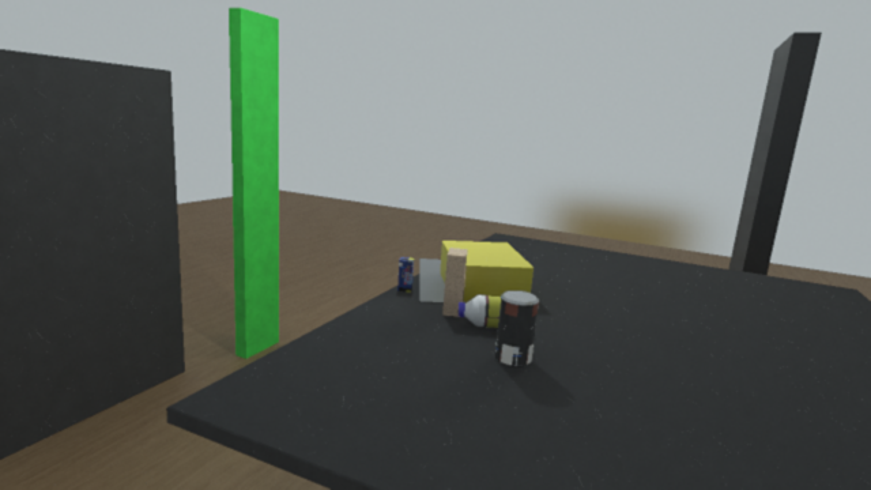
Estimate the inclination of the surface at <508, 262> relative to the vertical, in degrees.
88
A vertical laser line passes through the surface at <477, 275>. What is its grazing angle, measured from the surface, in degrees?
0
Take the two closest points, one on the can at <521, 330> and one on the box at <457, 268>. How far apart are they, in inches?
7.1
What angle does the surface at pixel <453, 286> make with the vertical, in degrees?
0
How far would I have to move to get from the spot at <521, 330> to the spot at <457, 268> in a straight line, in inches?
10.0
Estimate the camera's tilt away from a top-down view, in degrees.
76
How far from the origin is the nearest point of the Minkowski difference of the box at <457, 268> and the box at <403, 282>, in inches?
4.5
